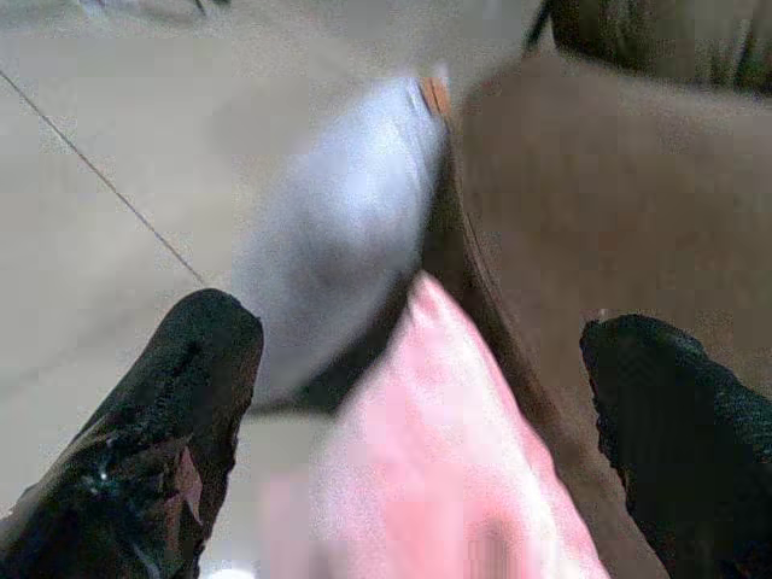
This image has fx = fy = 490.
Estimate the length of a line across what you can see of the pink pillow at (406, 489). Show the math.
Physical size ≈ 14.6 cm
Endpoints: (323, 537), (527, 421)
Size in pixels = √((527 - 323)² + (537 - 421)²) = 235 px
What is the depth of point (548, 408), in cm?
27.2
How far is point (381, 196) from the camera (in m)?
0.329
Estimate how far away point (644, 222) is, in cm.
29.4
